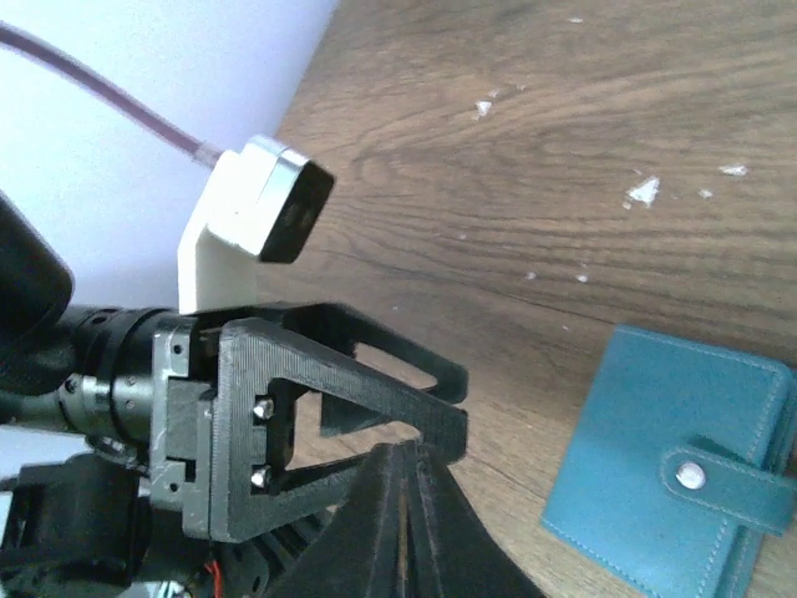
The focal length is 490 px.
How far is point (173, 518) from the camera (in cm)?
37.2
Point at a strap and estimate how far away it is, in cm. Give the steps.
Location: (729, 486)
Edges: (718, 512), (737, 461)
Apparent span = √((737 − 718)² + (512 − 461)²) = 54 px
True span ≈ 2.1 cm
Distance = focal length × true span / apparent span = 490 × 2.1 / 54 = 19.1 cm
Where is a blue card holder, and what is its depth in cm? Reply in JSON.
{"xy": [670, 491], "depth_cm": 19.4}
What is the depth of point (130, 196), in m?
0.601
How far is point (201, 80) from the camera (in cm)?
63.0
